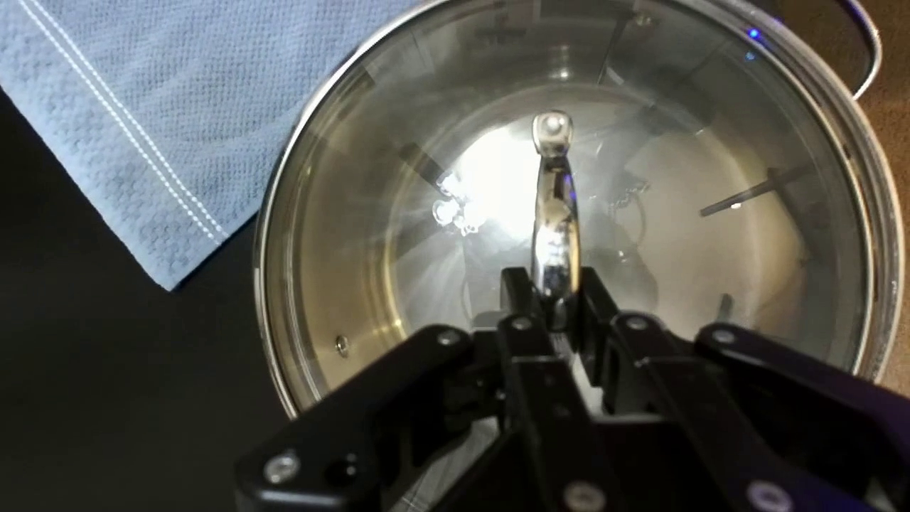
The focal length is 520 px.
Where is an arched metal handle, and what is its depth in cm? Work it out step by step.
Position in the image: (554, 240)
Edges: (534, 221), (578, 221)
Size in the image = 578 − 534 = 44 px
Actual size ≈ 1.3 cm
Depth = focal length × actual size ÷ size in the image = 520 × 1.3 ÷ 44 = 15.4 cm
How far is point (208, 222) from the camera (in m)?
0.361
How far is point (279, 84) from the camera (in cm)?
34.9
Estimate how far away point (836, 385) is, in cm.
10.3
